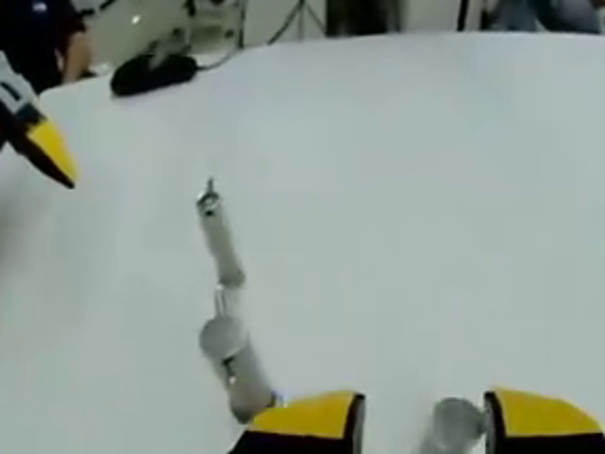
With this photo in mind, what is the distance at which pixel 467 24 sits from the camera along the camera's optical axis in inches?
70.21

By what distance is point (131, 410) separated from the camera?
213 millimetres

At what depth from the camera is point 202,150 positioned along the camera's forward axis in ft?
1.278

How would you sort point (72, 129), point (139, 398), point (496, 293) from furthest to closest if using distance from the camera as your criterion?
point (72, 129) > point (496, 293) > point (139, 398)

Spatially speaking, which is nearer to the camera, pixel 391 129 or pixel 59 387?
pixel 59 387

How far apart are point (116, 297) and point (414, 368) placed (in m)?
0.189

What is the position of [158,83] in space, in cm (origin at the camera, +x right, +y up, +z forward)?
(-17.8, 16.4, 49.3)

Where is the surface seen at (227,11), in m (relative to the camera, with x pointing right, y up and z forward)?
(-0.636, 1.594, 3.083)

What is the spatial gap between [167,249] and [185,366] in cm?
9.5

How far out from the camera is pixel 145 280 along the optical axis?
281 mm

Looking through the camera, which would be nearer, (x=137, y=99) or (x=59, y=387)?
(x=59, y=387)

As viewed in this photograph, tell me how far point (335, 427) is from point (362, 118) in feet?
1.155

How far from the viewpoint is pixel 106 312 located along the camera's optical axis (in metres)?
0.263

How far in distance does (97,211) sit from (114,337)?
12.9cm

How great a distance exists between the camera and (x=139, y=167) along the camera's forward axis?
0.379 metres

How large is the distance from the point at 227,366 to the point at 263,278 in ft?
0.360

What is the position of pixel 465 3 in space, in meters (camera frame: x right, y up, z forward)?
(0.644, 0.942, 1.603)

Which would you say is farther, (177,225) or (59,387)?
(177,225)

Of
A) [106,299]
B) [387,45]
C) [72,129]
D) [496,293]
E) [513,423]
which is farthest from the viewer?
[387,45]

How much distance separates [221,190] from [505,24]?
1939 millimetres

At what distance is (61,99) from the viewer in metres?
0.515

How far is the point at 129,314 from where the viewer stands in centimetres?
26.1

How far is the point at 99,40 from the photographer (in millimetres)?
3026
